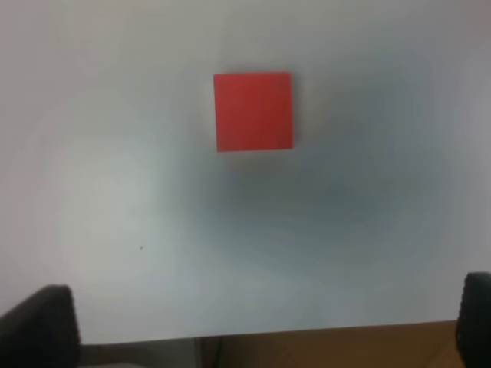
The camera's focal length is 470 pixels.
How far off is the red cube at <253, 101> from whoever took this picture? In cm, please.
23.5 centimeters.

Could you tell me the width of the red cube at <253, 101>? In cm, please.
3.8 centimeters.

